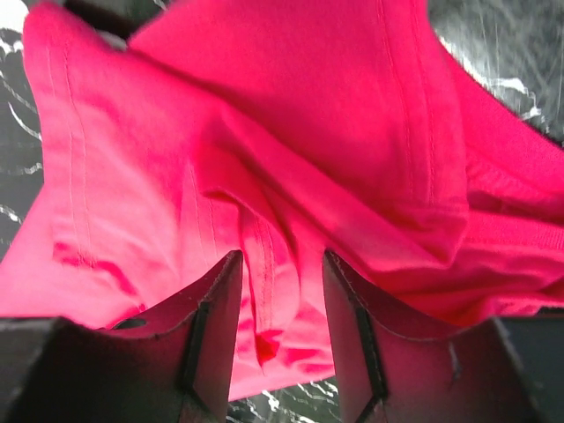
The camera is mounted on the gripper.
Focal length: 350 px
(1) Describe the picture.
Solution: A black two-fingered gripper is over a crumpled bright pink cloth lying on a dark marbled surface.
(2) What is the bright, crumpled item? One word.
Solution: Cloth
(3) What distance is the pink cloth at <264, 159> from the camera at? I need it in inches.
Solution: 5.2
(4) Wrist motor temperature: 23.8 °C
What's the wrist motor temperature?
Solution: The wrist motor temperature is 23.8 °C.
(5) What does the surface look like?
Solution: It is a dark surface with white, marble-like veins.
